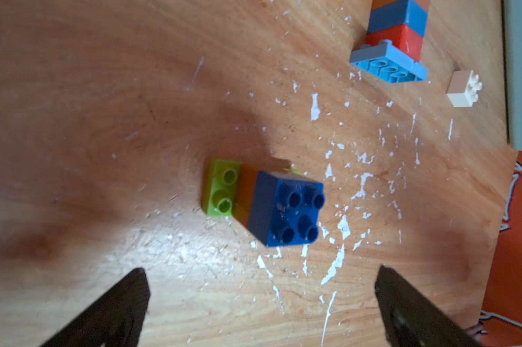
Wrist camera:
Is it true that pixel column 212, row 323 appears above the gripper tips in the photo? No.
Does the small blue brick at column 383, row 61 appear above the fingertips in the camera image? Yes.
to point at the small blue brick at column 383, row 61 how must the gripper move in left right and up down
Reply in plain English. 3.8 inches to the right and 2.5 inches up.
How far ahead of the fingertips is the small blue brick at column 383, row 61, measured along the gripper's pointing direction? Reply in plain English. Still 5.0 inches.
